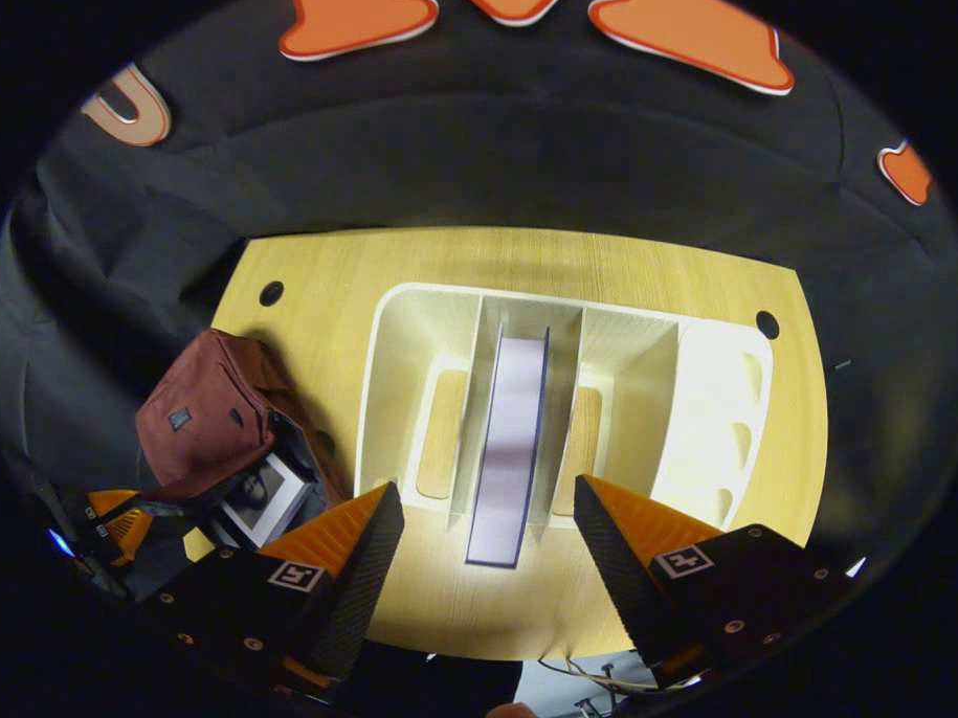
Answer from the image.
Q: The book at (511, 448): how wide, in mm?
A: 29 millimeters.
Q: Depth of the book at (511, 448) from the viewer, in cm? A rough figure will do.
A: 18 centimeters.
